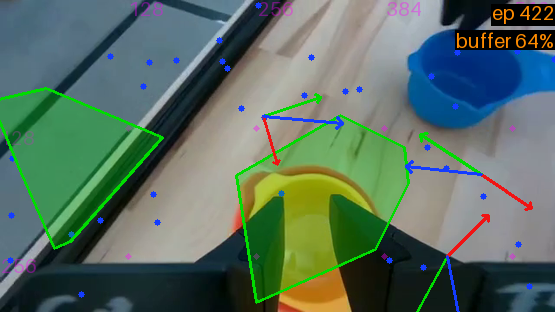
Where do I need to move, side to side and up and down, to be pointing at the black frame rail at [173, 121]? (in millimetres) Left: 104 mm / up: 1 mm.
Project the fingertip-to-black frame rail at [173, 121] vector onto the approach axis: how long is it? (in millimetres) About 144 mm.
